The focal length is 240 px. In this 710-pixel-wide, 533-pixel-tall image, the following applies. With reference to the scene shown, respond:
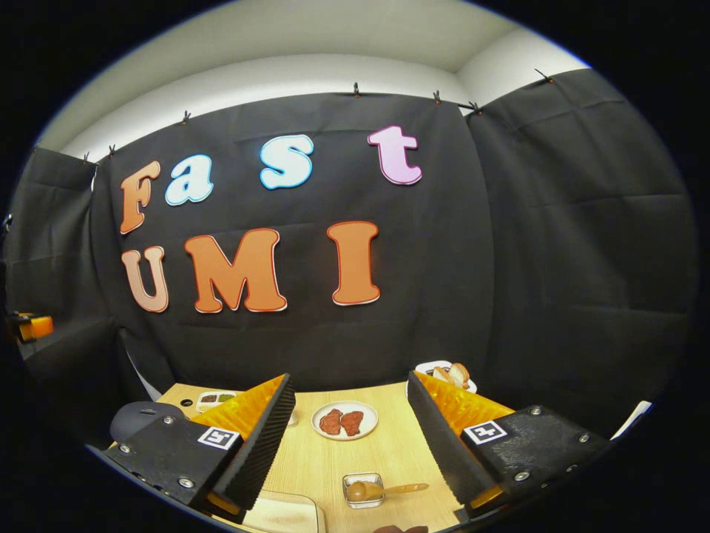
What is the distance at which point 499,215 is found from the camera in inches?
30.28

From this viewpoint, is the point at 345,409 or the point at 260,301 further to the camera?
the point at 260,301

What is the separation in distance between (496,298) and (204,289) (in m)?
1.092

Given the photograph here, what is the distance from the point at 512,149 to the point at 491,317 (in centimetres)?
76.1

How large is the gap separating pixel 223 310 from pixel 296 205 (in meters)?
0.490

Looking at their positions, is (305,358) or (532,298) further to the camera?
(305,358)

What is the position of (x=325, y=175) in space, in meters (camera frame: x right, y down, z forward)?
(-0.098, -0.346, 0.735)

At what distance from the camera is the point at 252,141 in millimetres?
678

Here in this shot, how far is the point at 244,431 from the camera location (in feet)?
0.232

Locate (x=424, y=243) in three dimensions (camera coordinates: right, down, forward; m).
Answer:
(0.245, -0.093, 0.804)

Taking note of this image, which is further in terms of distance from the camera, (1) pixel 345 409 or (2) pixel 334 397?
(2) pixel 334 397

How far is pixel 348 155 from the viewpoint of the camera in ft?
2.404

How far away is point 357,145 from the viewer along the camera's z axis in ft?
2.403

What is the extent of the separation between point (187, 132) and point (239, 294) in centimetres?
78.3

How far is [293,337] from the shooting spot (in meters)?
0.792

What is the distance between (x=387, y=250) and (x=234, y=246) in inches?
20.40

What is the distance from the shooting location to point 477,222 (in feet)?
2.642

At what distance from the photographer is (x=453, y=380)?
489mm

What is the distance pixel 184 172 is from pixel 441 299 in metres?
1.108

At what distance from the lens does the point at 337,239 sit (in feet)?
2.509

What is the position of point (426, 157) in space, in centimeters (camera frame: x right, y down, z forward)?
(27.0, -46.4, 77.6)
